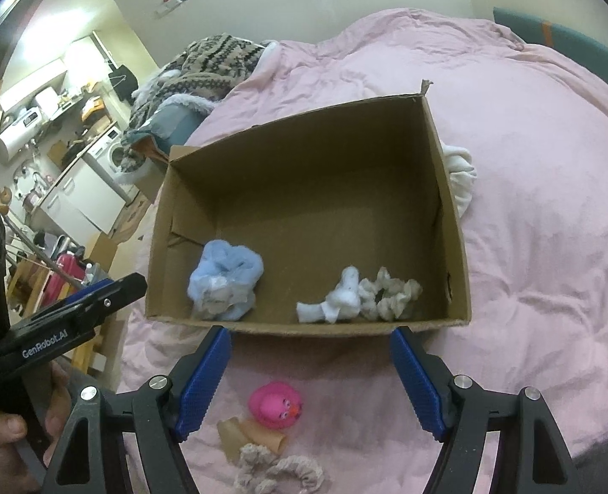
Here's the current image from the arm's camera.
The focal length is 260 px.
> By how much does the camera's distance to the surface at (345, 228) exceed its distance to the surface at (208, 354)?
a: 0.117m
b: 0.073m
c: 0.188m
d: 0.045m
c
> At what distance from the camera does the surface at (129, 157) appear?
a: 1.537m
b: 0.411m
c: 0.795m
c
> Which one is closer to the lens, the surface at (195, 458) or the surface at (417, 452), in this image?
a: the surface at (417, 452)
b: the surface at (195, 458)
a
